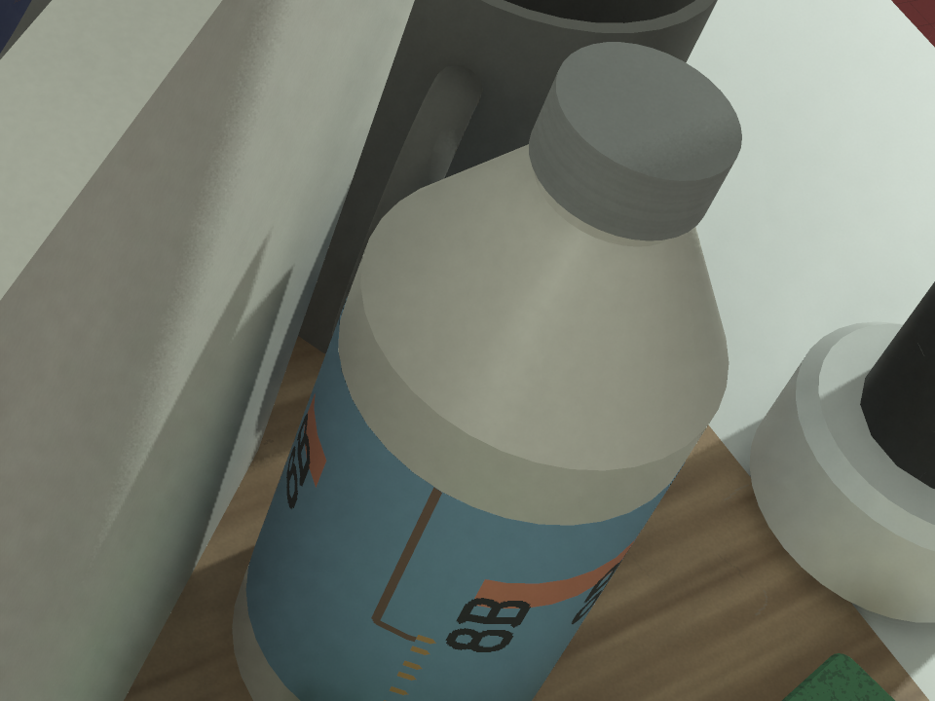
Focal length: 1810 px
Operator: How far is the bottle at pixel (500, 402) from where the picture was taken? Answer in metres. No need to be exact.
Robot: 0.28
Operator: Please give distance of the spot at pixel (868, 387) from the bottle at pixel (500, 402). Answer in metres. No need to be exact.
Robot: 0.17
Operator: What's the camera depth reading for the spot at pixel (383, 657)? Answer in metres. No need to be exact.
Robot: 0.33
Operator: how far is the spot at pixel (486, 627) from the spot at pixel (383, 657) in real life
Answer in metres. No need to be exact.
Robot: 0.02
